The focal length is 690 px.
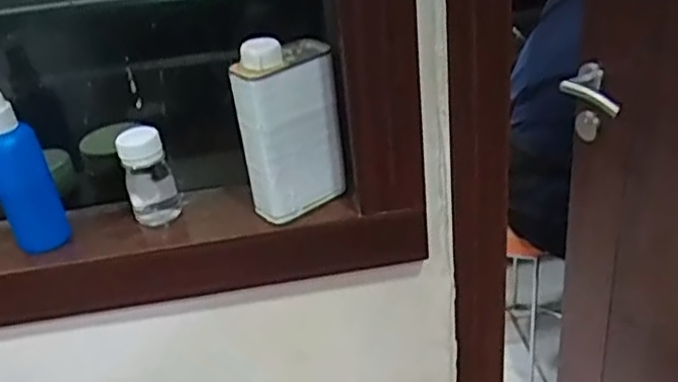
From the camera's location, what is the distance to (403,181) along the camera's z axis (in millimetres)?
500

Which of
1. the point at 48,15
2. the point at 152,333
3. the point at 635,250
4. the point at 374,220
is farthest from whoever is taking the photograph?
the point at 48,15

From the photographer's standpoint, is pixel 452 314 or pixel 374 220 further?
pixel 452 314

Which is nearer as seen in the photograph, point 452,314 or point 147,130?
point 147,130

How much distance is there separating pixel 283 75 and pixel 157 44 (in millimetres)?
1354

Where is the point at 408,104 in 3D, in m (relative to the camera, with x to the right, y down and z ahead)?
(0.047, -0.059, 0.470)

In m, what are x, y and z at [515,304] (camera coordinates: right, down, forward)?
(0.571, 0.368, 2.242)

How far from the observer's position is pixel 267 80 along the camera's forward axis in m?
0.459

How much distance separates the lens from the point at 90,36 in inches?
69.97

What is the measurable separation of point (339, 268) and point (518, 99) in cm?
114.4

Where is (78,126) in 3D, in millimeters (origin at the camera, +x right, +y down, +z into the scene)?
(-751, -184, 1989)

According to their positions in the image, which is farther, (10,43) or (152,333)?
(10,43)

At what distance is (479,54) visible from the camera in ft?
1.555

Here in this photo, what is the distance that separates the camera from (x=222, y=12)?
159.3 centimetres

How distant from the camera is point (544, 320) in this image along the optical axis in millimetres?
2140

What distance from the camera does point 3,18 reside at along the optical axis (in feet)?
5.995

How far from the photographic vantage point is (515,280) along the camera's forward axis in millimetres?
2167

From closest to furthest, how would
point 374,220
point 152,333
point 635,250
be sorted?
1. point 374,220
2. point 152,333
3. point 635,250

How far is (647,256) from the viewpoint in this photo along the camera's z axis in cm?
137.6

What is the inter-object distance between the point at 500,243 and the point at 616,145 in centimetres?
67.5

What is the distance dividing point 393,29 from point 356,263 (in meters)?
0.183

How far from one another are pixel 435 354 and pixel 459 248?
0.108 metres

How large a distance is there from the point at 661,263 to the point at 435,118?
1.076 m
